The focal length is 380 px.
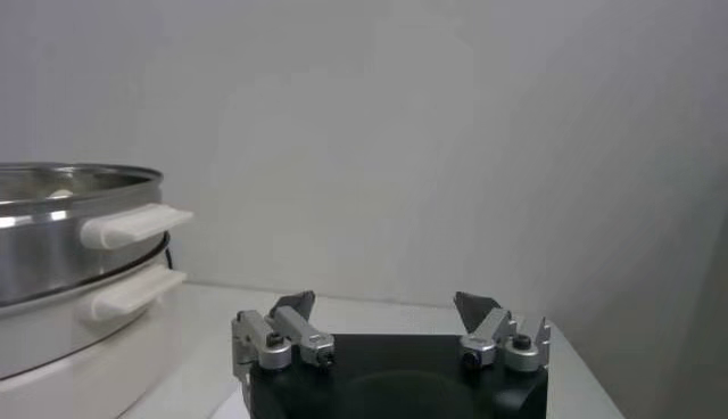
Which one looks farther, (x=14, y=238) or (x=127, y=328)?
(x=127, y=328)

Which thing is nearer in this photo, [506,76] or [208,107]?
[506,76]

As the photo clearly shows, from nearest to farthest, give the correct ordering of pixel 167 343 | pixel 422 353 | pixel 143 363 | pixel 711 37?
1. pixel 422 353
2. pixel 143 363
3. pixel 167 343
4. pixel 711 37

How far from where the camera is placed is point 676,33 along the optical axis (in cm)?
49.0

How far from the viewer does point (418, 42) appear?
53.2 cm

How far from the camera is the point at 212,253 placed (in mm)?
646

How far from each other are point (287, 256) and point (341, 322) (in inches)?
6.13

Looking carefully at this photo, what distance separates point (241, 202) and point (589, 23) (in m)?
0.568

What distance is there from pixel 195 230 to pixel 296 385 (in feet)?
1.893

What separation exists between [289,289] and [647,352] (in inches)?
22.83

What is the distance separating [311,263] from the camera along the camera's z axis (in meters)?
0.627

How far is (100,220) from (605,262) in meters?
0.631

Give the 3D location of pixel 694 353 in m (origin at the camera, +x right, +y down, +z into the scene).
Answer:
(0.499, 0.213, 0.573)

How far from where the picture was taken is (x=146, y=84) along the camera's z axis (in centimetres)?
60.1

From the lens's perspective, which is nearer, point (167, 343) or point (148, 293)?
point (148, 293)

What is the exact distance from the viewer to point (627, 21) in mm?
493

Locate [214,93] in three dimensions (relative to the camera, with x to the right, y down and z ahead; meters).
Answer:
(-0.241, -0.188, 0.589)

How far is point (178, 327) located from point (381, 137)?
39.1 cm

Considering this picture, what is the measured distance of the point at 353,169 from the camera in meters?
0.582

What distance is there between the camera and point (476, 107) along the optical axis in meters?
0.538

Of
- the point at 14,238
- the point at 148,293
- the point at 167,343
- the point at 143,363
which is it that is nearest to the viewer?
the point at 14,238

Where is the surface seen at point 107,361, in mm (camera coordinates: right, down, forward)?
(-227, 128, 325)

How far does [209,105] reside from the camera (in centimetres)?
59.4
